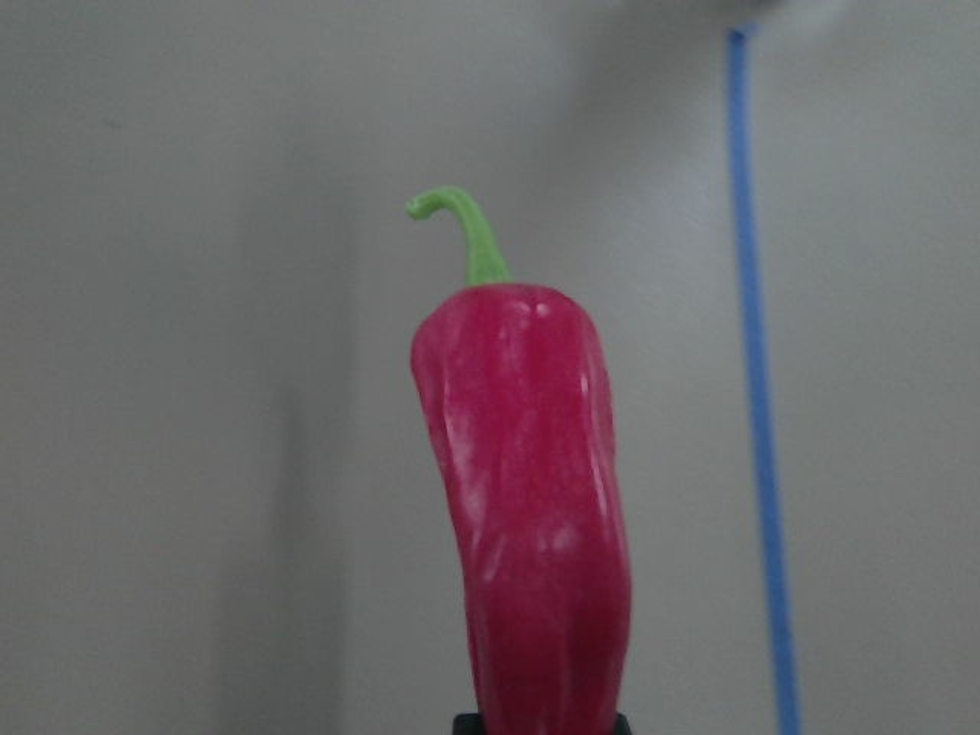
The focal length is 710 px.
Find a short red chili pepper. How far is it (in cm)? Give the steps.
Location: (509, 366)
Opposite edges: (443, 477), (612, 443)
Size in the image = √((612 − 443)² + (477 − 443)²) = 172 px
Physical size ≈ 3.1 cm
Distance from the camera = focal length × physical size ÷ size in the image = 710 × 3.1 ÷ 172 = 12.8 cm
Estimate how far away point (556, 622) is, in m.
0.11
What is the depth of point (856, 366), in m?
0.32
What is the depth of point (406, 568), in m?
0.29
